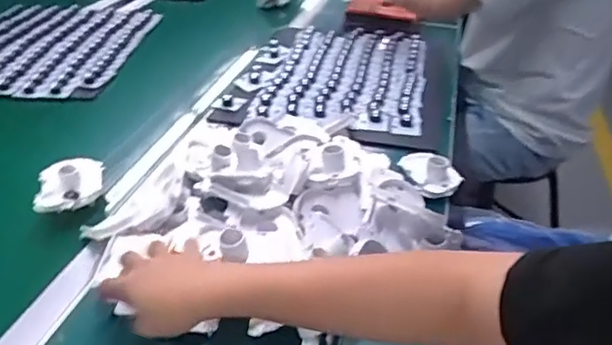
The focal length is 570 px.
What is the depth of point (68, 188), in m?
0.666
